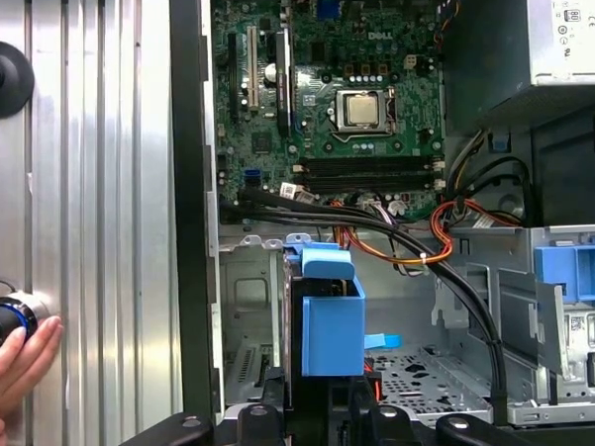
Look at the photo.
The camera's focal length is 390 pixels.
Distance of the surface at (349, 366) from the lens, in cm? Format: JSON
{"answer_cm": 12.1}
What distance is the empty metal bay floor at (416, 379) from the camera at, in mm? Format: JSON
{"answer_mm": 362}
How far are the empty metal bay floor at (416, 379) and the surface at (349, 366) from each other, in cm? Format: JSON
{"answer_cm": 27.8}
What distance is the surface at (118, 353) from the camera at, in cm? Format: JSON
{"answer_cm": 42.4}
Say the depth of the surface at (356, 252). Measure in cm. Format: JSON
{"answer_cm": 43.7}
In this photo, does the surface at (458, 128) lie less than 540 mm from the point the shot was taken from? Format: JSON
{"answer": true}
